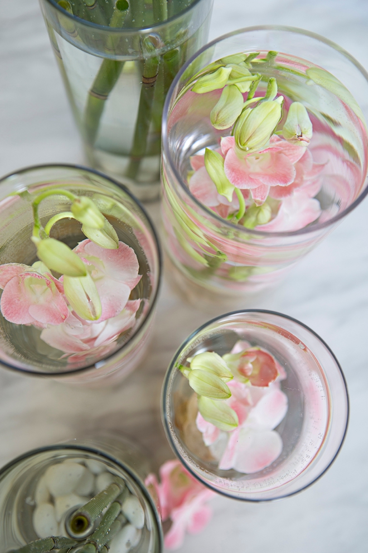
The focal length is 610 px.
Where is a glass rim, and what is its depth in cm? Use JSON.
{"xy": [173, 368], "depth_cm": 33.5}
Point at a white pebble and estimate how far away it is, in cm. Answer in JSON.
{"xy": [63, 477], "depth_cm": 34.5}
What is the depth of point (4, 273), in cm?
29.9
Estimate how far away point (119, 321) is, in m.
0.32
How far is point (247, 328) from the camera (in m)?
0.37
